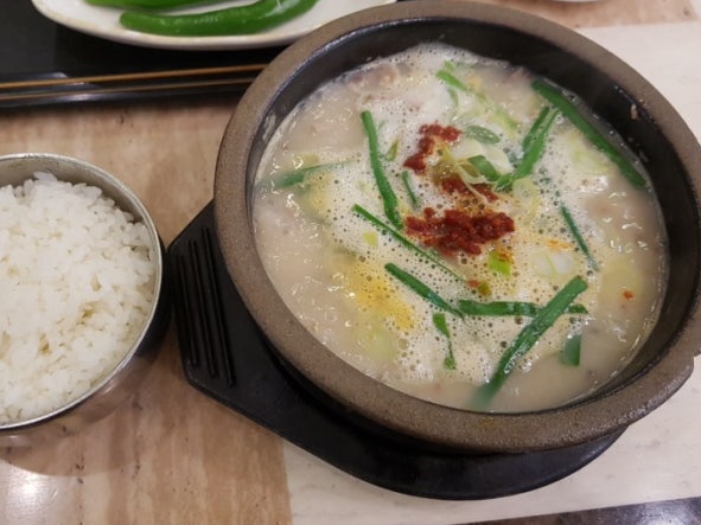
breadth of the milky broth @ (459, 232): 155 millimeters
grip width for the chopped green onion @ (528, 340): 7 millimeters
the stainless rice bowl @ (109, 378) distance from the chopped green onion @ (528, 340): 145 millimeters
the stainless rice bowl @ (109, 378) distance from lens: 328 millimeters
